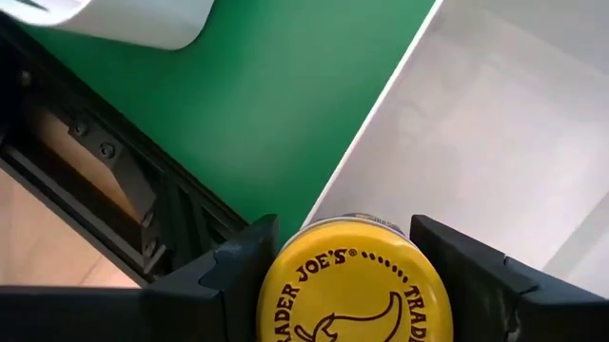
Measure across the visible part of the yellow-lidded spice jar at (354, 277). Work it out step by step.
Real span ≈ 4.1 cm
Edges: (265, 277), (440, 277)
Span in pixels = 440 − 265 = 175 px
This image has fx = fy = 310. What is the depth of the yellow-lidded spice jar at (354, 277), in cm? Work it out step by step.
Distance = focal length × real span ÷ span in pixels = 310 × 4.1 ÷ 175 = 7.3 cm
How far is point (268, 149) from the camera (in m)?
0.190
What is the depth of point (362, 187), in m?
0.185
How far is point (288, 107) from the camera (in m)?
0.183
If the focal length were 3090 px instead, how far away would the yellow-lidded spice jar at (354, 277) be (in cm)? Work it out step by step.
Distance = focal length × real span ÷ span in pixels = 3090 × 4.1 ÷ 175 = 72.4 cm
